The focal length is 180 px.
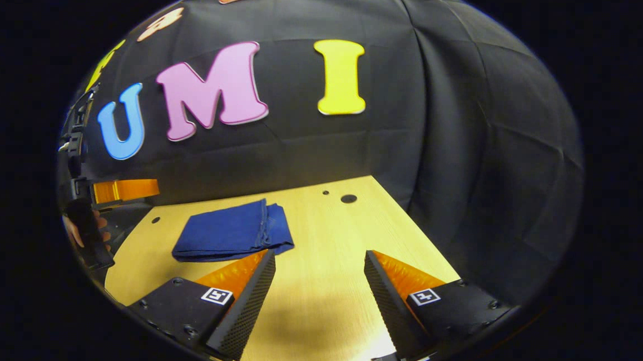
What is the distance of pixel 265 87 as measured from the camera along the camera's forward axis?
449 mm

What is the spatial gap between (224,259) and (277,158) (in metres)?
0.403

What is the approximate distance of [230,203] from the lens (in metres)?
0.628

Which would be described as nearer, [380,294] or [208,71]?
[380,294]

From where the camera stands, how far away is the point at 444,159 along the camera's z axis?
0.595 meters

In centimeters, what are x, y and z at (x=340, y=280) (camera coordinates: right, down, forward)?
(4.1, 24.1, 32.1)

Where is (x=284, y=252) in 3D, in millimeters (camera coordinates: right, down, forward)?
(-93, 207, 410)

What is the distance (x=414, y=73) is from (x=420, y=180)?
1.735 ft

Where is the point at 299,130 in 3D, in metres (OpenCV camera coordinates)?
(-0.071, -0.184, 0.557)

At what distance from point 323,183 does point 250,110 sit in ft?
1.331

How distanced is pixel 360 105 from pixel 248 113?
0.370 metres

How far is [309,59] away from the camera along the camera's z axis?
435 millimetres

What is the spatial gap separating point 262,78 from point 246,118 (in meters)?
0.151

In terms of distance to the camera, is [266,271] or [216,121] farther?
[216,121]

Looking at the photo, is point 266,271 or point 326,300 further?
point 326,300

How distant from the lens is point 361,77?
0.497m

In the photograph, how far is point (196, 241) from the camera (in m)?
0.396

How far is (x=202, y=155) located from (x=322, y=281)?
0.562 metres

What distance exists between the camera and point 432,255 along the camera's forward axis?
0.335 m

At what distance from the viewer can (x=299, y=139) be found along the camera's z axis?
1.881ft

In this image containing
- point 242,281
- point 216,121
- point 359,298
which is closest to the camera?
point 242,281

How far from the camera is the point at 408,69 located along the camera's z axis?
50.3cm

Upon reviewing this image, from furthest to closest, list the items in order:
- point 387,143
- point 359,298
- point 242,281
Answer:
point 387,143 > point 359,298 > point 242,281
